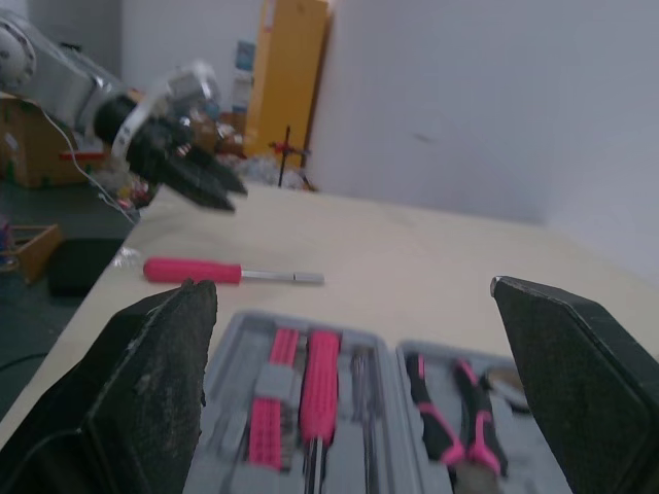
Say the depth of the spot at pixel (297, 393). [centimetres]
25.1
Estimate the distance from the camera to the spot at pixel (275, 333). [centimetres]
30.8
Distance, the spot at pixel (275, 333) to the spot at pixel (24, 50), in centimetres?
29.8
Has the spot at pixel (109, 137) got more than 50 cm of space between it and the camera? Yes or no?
no
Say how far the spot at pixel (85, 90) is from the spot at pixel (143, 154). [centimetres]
6.8
